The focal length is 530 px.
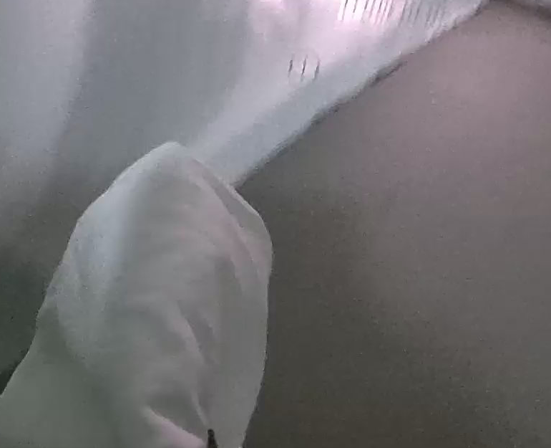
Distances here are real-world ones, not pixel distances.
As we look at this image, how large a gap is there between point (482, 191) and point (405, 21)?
25.2cm

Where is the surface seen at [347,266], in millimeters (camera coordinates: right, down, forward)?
(50, 28, 360)

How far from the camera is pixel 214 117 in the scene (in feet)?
1.66

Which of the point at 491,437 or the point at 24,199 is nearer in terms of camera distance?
the point at 491,437

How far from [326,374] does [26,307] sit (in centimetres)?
38.3

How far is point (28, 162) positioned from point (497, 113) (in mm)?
410

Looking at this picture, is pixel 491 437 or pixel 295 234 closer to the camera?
pixel 491 437

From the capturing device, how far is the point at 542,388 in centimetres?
23.2

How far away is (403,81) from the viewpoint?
47.6 centimetres

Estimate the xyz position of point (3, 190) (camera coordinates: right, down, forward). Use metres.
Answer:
(-0.258, -0.039, 0.455)

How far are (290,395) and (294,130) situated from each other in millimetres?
290

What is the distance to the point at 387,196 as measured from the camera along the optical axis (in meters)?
0.39

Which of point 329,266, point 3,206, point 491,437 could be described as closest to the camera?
point 491,437

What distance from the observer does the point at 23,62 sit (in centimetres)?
40.3

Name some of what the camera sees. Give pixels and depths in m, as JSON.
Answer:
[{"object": "dark table", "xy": [483, 280], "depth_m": 0.293}]

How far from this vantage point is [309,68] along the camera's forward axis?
0.52 metres

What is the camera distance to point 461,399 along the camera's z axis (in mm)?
252

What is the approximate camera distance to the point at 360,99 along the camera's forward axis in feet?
1.62
